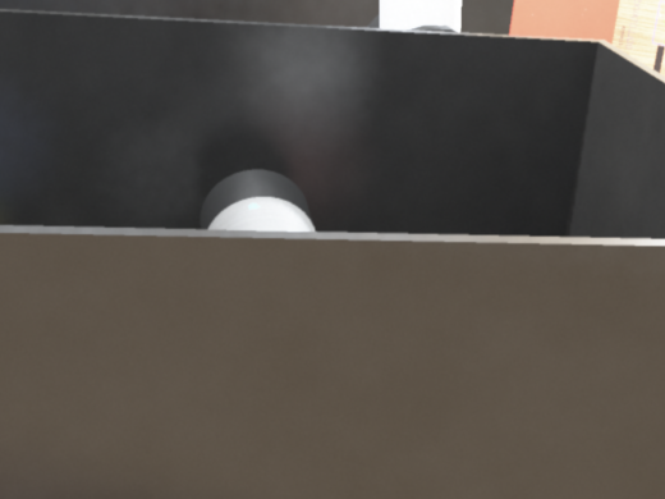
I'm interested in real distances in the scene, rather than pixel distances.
The spot at pixel column 660, row 215 and the spot at pixel column 372, row 155 are 21.5cm apart.
Measured from the camera, the spot at pixel column 224, row 14 sits behind the spot at pixel column 143, row 436 by 78.5cm.
The camera's distance to the spot at pixel column 384, row 259 comes out to 47.1cm.
In this image, the depth of the spot at pixel column 391, row 227 is roughly 89.9cm.
The spot at pixel column 348, row 434 is at a depth of 50.0cm.
Measured from the camera, the spot at pixel column 372, row 155 is 87.5cm away.
The segment joining the spot at pixel column 224, row 14 and the spot at pixel column 391, row 227 has a length of 46.5cm.
Straight-line distance, the spot at pixel column 384, row 259 to the spot at pixel column 143, row 436: 12.1cm.
